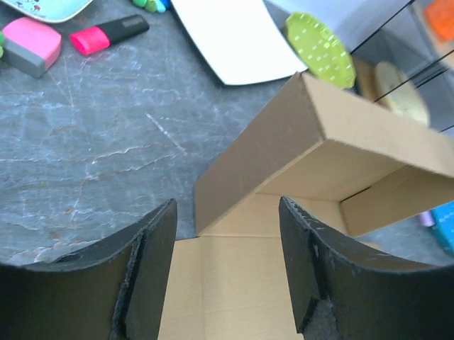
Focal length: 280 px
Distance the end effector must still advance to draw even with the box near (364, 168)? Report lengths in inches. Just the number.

5.3

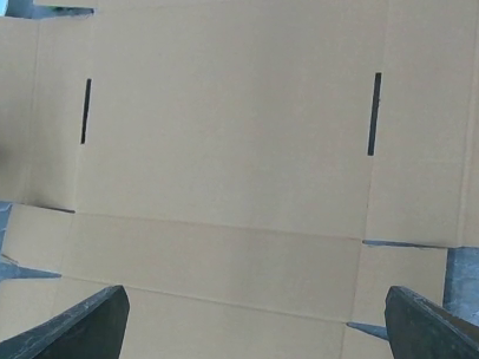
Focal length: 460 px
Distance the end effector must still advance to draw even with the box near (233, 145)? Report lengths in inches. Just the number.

8.7

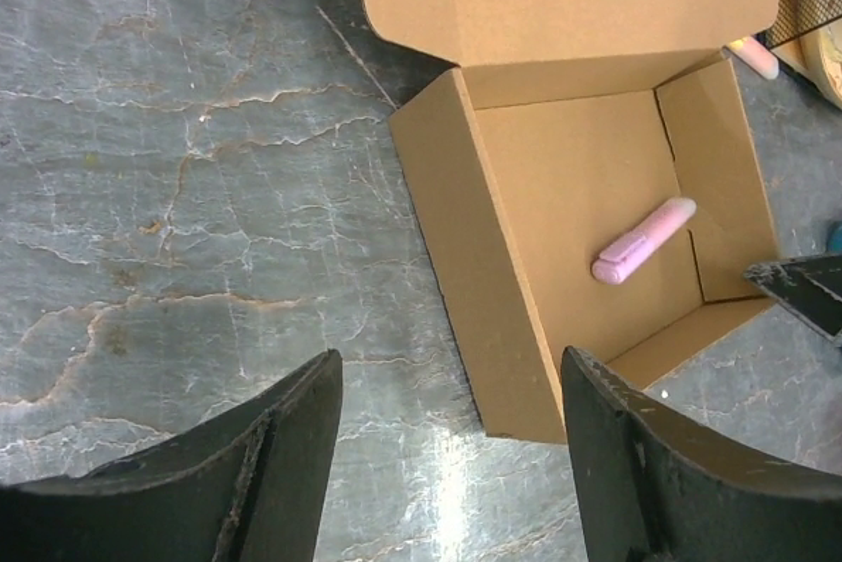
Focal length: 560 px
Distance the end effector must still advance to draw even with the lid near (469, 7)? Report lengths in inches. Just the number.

6.7

